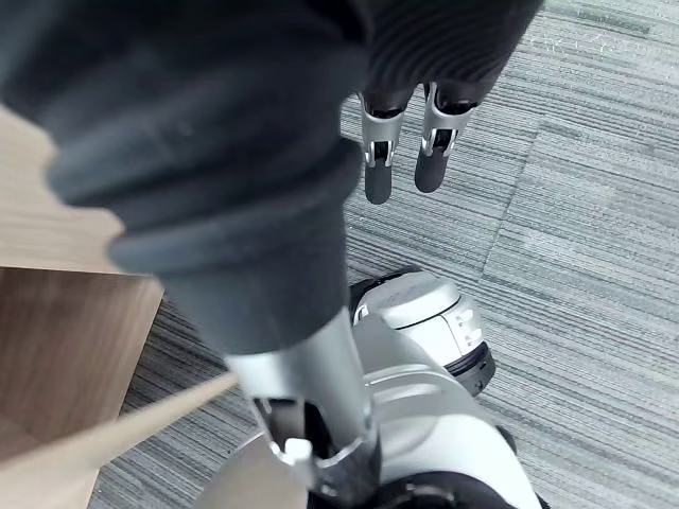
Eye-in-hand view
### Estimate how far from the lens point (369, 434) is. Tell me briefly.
Point (369, 434) appears at a camera distance of 8.3 cm.

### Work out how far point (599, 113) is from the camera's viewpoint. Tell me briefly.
The camera is separated from point (599, 113) by 54.4 cm.

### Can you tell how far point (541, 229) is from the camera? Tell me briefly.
Along the camera's viewing axis, point (541, 229) is 55.0 cm out.

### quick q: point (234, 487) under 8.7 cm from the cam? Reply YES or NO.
NO.

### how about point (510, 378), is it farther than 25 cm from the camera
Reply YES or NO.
YES.

